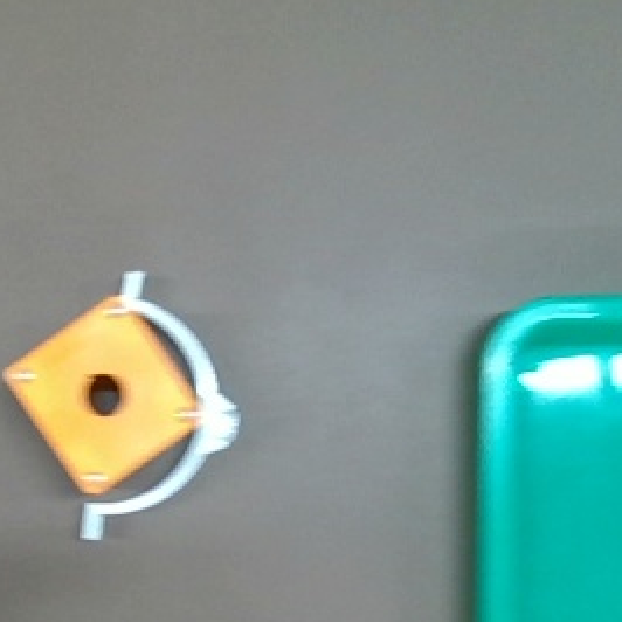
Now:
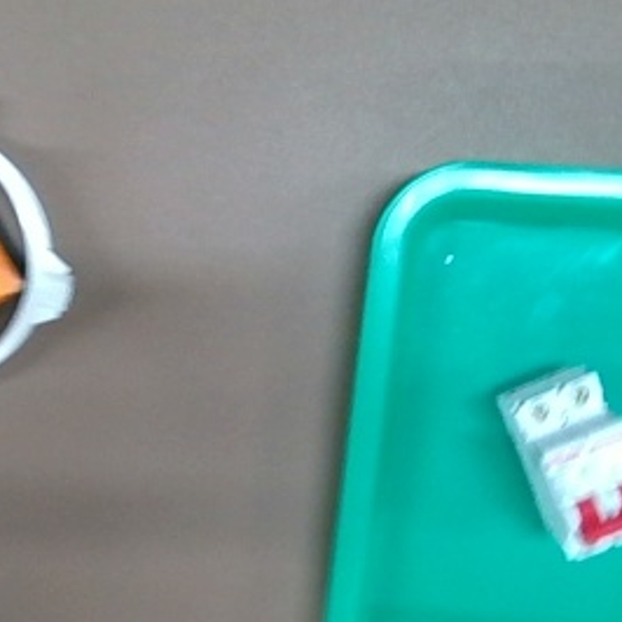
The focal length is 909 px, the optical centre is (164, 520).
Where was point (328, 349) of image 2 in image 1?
[451, 456]
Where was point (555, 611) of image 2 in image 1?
out of view
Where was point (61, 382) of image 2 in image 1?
[225, 504]
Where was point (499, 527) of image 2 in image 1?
[611, 594]
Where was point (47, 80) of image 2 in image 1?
[206, 262]
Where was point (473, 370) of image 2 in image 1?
[571, 464]
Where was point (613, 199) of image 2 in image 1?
out of view
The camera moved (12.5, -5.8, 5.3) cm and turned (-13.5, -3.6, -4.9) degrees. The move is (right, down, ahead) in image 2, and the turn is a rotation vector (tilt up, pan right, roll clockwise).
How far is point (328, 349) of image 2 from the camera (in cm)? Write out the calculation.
In image 1: (451, 456)
Lens distortion: small
Corrected for the turn = (451, 456) rotated by (13.5, 3.6, 4.9) degrees = (544, 259)
Disparity in x = 544 − 328 = 216 px
Pixels from centre = 544 − 164 = 380 px
Depth = (focal length × move right − pixels from centre × move ahead) / disparity = (909 × 12.5 − 380 × 5.3) / 216 = (11362.5 − 2014) / 216 = 9348.5 / 216 = 43.3 cm
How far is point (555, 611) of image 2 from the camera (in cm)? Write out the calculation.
In image 1: out of view, so can't triangulate
Depth by eye ≈ 45.5 cm
